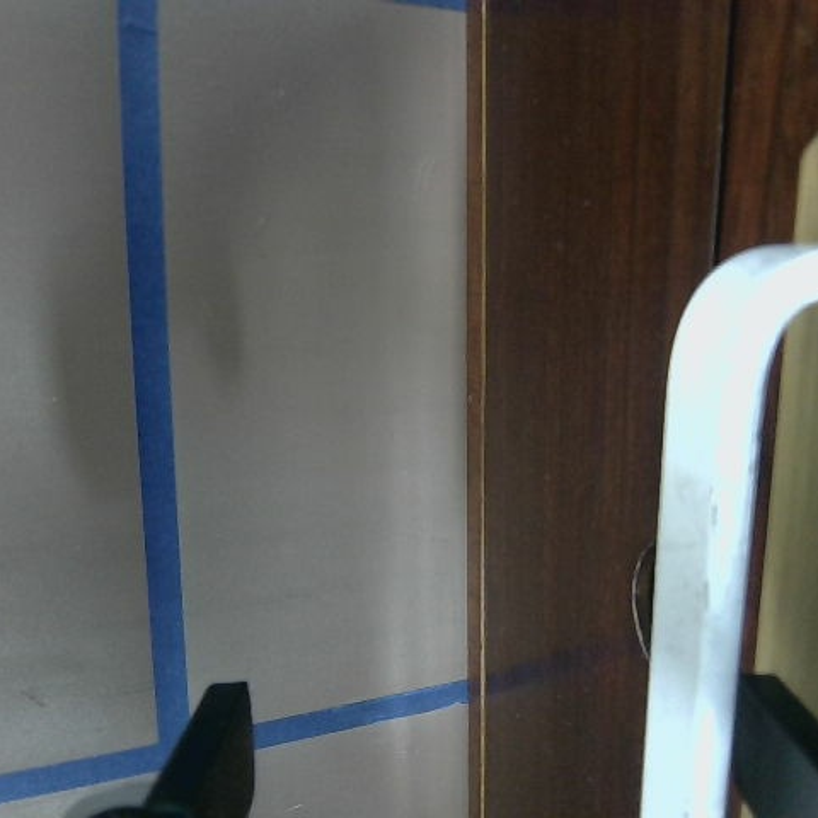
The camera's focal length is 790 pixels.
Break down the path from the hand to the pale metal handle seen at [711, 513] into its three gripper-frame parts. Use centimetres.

2.9 to the right / 4.8 up / 4.0 back

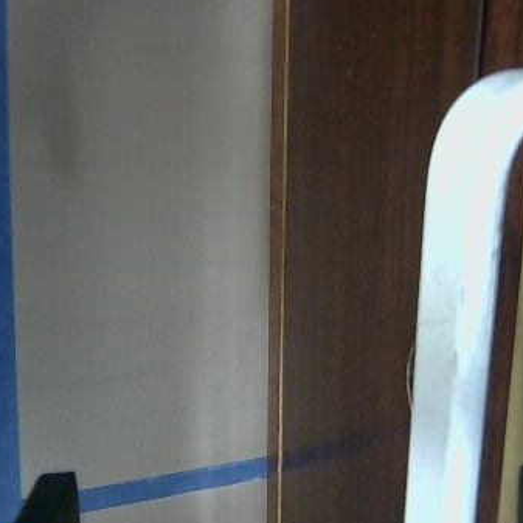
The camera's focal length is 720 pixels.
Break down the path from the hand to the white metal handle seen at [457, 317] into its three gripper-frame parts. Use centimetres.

2.6 to the right / 4.5 up / 3.0 back

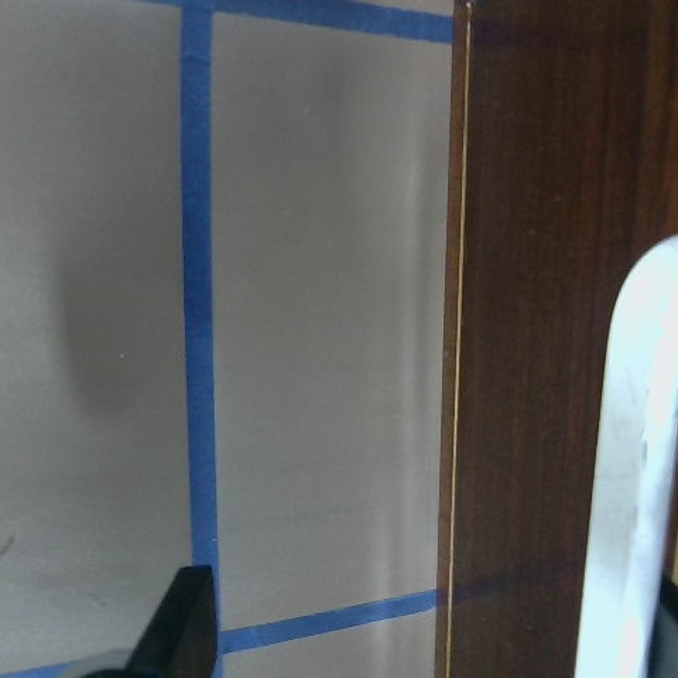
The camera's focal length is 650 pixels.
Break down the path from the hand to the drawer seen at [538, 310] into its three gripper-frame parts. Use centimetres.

4.7 to the right / 6.1 up / 6.7 forward

